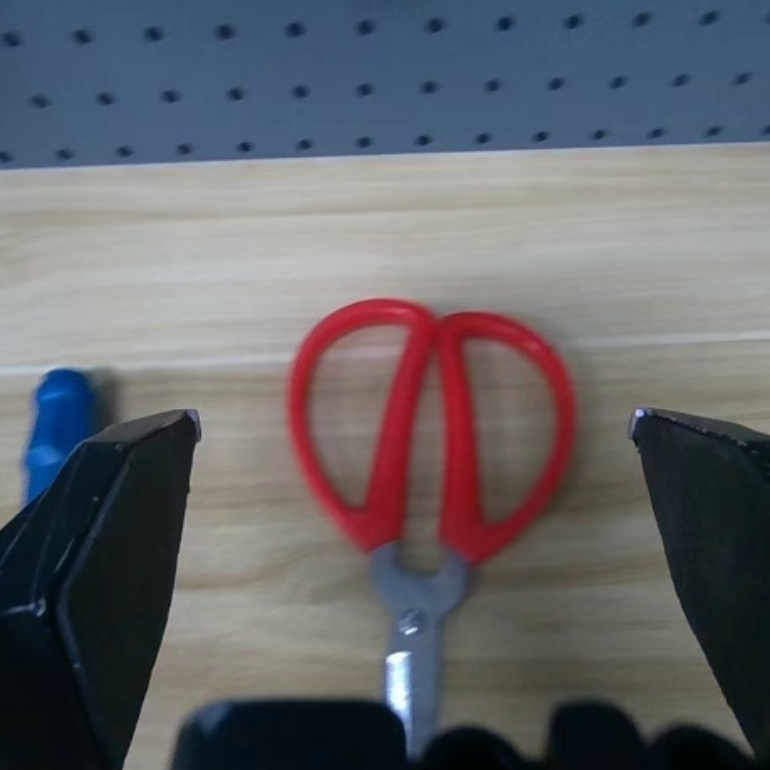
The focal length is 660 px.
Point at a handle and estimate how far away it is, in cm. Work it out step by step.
Pixel: (373, 524)
Opposite edges: (287, 409), (411, 430)
Apparent size = sqrt((411 - 287)^2 + (430 - 409)^2) = 126 px
Actual size: about 3.9 cm
Depth = focal length * actual size / apparent size = 660 * 3.9 / 126 = 20.4 cm
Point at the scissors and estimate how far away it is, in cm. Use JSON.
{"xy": [418, 599], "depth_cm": 17.8}
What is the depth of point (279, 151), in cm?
26.8
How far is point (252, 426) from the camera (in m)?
0.211
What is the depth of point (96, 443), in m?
0.079
